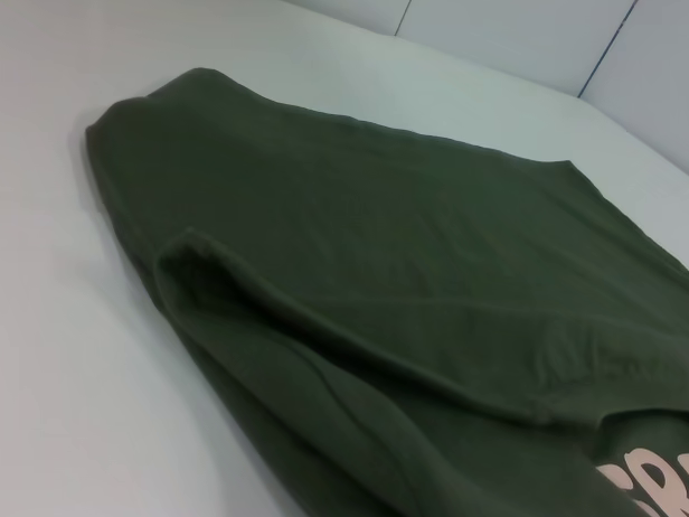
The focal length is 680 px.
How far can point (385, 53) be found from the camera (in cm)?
85.9

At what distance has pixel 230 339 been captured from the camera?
0.275 metres

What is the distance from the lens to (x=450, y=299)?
387mm

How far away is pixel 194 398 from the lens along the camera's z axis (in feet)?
0.826

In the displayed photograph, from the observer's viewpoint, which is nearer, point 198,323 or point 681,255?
point 198,323

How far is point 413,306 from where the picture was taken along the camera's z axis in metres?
0.364

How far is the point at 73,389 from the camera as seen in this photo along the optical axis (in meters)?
0.232

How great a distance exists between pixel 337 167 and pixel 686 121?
0.753 m

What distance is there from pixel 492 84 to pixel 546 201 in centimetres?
41.6

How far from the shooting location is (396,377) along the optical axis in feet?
1.009

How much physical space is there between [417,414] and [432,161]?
32.8 centimetres

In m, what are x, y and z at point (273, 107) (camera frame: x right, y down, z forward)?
(-0.055, -0.118, 0.532)

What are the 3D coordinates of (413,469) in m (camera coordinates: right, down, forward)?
(0.025, 0.077, 0.251)

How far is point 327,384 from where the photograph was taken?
273 mm

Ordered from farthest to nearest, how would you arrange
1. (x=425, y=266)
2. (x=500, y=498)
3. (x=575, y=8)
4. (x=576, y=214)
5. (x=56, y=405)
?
1. (x=575, y=8)
2. (x=576, y=214)
3. (x=425, y=266)
4. (x=500, y=498)
5. (x=56, y=405)

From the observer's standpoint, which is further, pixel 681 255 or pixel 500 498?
pixel 681 255

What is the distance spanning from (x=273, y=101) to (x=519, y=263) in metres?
0.228

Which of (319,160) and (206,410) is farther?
(319,160)

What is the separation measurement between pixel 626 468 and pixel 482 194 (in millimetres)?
283

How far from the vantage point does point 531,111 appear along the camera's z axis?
92.8 cm

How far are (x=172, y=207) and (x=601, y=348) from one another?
0.260m

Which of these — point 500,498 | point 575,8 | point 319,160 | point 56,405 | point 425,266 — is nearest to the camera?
point 56,405

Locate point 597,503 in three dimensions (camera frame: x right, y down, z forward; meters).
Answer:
(0.106, 0.103, 0.291)
